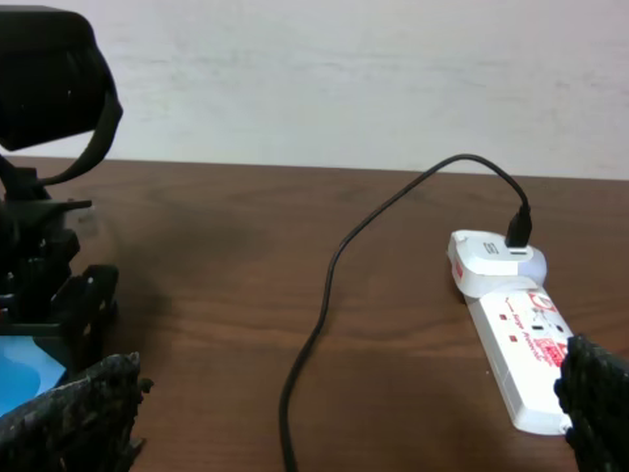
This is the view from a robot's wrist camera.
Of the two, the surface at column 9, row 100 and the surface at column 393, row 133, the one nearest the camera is the surface at column 9, row 100.
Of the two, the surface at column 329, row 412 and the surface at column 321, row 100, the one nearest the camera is the surface at column 329, row 412.
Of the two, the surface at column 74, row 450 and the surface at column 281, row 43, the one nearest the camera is the surface at column 74, row 450.
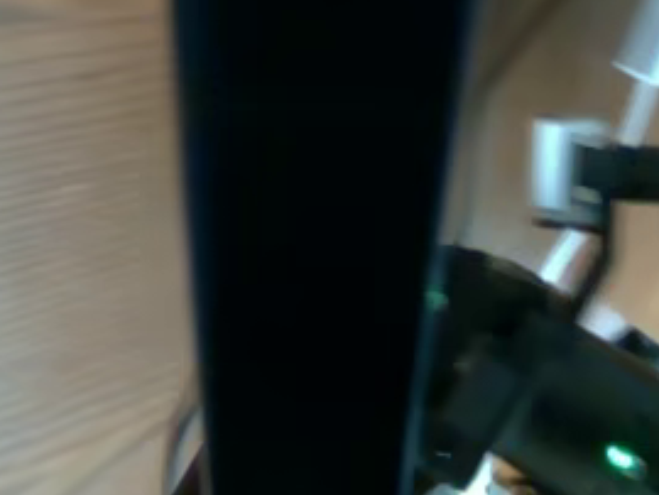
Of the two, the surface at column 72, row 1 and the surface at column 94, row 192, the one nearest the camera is the surface at column 72, row 1.
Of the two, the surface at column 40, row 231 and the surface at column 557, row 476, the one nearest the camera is the surface at column 40, row 231.
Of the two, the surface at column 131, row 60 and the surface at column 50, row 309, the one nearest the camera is the surface at column 131, row 60.
